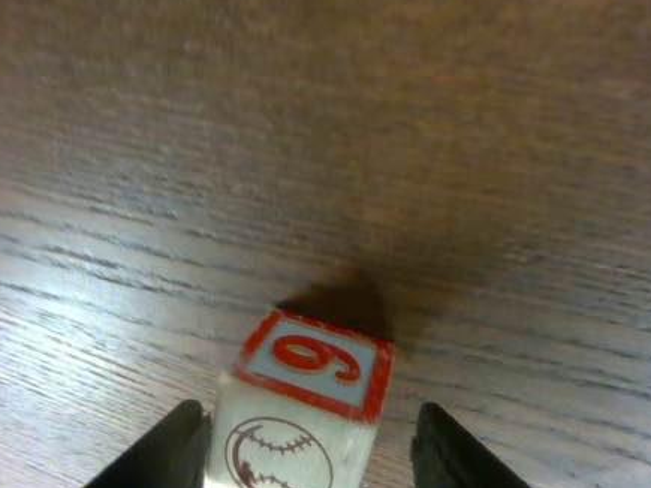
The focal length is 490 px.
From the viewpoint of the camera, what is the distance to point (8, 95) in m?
0.11

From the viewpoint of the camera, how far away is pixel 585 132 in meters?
0.09

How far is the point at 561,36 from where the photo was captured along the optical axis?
8.6 cm

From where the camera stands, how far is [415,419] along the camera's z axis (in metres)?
0.11

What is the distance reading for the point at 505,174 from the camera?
0.310ft

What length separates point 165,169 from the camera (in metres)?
0.11

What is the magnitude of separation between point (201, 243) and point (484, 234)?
63 mm

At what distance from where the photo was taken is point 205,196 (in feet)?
0.36

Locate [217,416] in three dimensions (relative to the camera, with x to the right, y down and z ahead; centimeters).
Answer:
(-2.0, 3.2, 8.8)

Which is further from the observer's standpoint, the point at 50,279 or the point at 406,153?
the point at 50,279

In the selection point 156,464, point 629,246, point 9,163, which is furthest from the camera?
point 9,163

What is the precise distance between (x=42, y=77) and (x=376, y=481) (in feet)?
0.41

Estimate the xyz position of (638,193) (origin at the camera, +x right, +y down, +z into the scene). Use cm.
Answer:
(5.7, -0.9, 9.0)

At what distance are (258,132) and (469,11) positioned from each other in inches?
1.82

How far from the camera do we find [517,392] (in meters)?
0.11

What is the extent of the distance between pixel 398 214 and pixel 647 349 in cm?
5.6

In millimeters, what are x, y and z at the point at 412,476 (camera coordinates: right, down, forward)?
(21, 57, 119)

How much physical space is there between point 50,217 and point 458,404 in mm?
110

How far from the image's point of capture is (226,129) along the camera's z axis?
10.4 centimetres

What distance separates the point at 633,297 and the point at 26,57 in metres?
0.14

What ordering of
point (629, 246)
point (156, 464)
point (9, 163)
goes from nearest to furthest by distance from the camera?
1. point (156, 464)
2. point (629, 246)
3. point (9, 163)

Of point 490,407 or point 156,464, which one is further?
point 490,407
